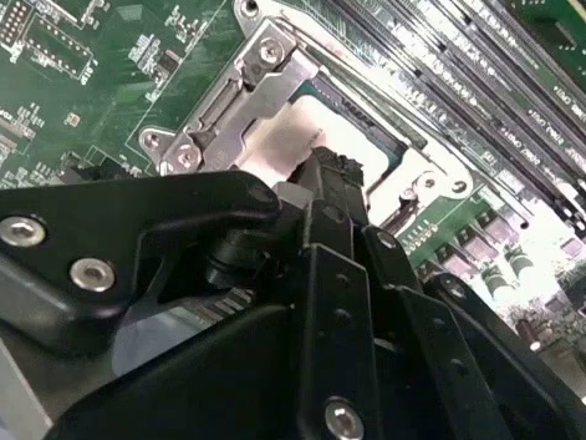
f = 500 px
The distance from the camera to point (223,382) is 3 in.
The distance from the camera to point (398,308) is 4 in.
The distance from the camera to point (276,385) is 3 in.
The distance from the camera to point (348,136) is 6 in.
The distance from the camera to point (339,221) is 5 in.
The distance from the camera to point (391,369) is 3 in.
